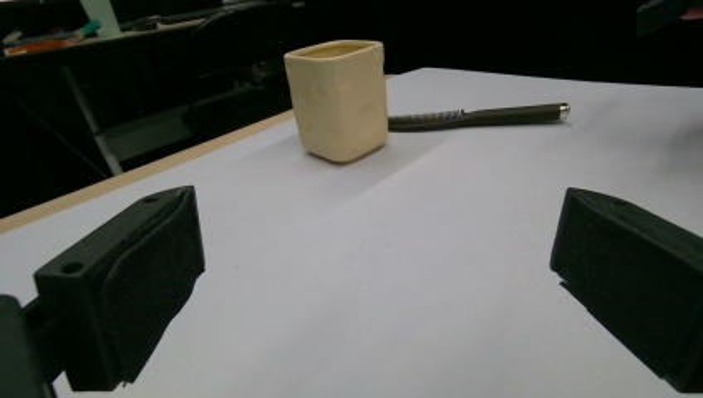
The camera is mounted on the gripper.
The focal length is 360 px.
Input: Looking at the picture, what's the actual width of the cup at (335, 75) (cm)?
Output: 9.5 centimeters.
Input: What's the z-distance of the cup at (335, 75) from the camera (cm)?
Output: 33.2 centimeters.
